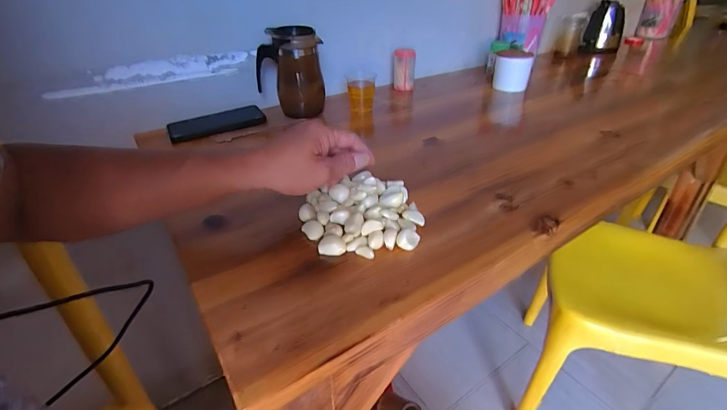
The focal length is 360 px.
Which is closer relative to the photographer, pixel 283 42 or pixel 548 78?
pixel 283 42

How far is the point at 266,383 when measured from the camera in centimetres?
26.0

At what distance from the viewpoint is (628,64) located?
1.651m

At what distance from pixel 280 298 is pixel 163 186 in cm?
16.2

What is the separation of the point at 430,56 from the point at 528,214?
767mm

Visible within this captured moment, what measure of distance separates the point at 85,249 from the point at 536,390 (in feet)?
3.288

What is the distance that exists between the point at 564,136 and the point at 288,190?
1.794 ft

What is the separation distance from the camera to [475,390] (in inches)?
41.35

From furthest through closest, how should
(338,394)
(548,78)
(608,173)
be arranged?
(548,78) > (608,173) > (338,394)

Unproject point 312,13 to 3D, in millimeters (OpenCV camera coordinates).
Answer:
(-104, -392, 744)

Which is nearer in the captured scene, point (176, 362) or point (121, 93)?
point (121, 93)

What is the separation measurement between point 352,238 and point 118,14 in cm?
51.8

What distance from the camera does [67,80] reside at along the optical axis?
1.939ft

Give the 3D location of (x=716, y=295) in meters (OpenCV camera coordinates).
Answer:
(0.738, 0.189, 0.756)

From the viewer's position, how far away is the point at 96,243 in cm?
72.8

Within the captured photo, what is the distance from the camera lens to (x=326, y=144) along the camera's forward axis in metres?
0.378

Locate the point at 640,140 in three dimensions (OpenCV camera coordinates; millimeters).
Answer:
(491, -115, 641)

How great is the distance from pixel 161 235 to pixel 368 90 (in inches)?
20.84

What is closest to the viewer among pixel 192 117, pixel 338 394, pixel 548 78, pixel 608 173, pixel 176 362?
pixel 338 394

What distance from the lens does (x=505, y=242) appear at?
392 millimetres

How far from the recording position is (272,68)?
0.716 metres

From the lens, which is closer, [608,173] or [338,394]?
[338,394]

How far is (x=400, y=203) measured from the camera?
0.434 metres
